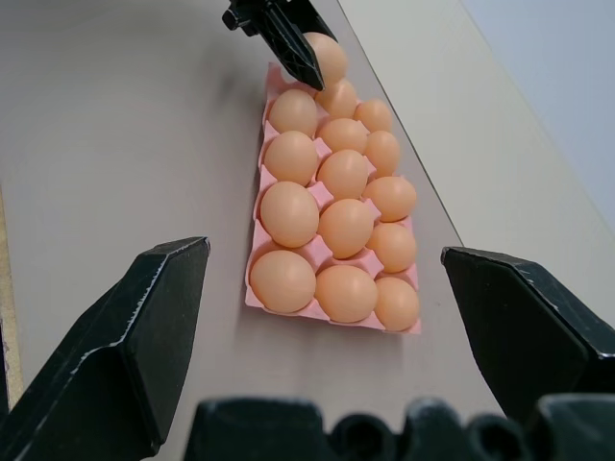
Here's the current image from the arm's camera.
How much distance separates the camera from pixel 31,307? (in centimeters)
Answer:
Approximately 19.4 centimeters.
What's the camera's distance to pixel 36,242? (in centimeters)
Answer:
Somewhere near 20.9 centimeters.
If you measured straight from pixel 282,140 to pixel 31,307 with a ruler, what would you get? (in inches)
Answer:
I'd say 7.3 inches.
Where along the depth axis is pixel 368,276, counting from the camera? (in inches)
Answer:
The camera is 10.3 inches from pixel 368,276.
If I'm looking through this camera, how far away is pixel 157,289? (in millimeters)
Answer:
Roughly 67 millimeters from the viewpoint.
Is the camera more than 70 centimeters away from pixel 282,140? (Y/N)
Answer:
N
